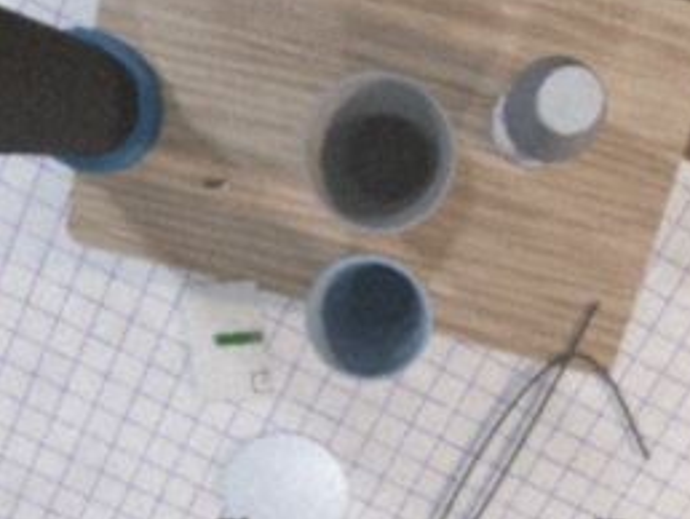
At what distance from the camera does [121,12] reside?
51.7cm

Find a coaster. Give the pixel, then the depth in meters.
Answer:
[287,490], 0.535 meters

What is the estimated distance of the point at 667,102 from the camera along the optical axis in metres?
0.477

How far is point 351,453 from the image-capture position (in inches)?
20.87

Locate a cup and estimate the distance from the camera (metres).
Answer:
[367,319], 0.513 metres

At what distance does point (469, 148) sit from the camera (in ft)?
1.629

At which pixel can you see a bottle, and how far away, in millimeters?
(557, 111), 346 millimeters

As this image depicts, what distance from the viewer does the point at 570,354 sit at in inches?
19.57

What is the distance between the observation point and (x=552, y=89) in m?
0.345

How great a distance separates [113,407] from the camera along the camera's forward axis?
0.549 metres

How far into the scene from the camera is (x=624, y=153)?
48.3cm

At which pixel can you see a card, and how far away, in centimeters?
(225, 341), 53.0 centimeters

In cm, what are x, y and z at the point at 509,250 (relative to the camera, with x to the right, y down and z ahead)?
(11.7, -0.6, 49.9)
